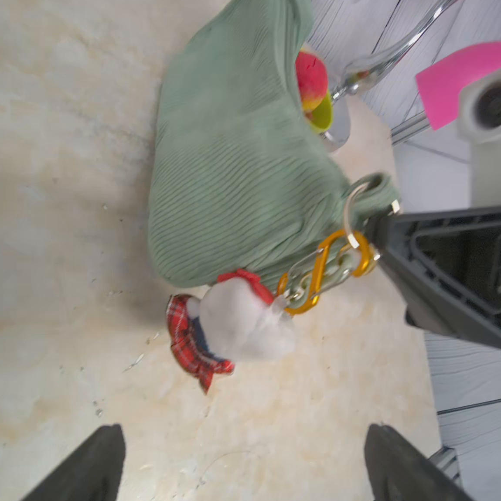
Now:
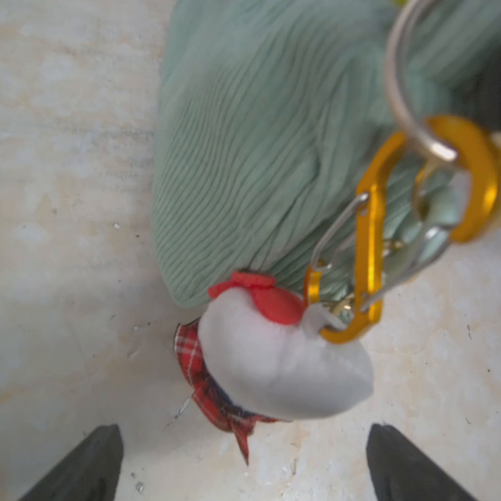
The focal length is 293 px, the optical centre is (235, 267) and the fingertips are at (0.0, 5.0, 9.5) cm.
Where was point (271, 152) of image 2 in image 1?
[275, 210]
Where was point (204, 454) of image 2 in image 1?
[148, 395]
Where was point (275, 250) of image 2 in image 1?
[265, 262]
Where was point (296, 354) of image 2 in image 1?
[266, 320]
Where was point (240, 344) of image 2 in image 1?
[242, 308]
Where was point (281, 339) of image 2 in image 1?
[261, 310]
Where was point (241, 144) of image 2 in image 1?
[259, 200]
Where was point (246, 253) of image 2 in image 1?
[247, 260]
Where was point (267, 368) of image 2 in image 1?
[250, 325]
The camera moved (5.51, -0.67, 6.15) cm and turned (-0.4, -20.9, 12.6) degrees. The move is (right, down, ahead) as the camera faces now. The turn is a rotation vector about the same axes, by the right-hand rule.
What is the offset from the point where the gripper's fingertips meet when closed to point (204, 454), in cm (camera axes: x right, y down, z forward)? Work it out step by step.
In image 1: (148, 395)
Lens distortion: small
Without the rotation = (148, 395) rotated by (0.4, 20.9, -12.6) degrees = (285, 394)
Shift in x = 285 − 204 = 81 px
Pixels from centre = 285 − 235 = 50 px
Depth = (focal length × move right − pixels from centre × move ahead) / shift = (293 × 5.51 − 50 × 6.15) / 81 = (1614.43 − 307.5) / 81 = 1306.93 / 81 = 16.1 cm
Right of the camera ≈ -1.7 cm
Down from the camera ≈ 9.6 cm
From the fingertips = (right, down, depth) − fingertips = (-1.7, 9.6, 16.1) − (0.0, 5.0, 9.5) = (-1.7, 4.6, 6.6) cm
Would closing now pinch that exact spot? no
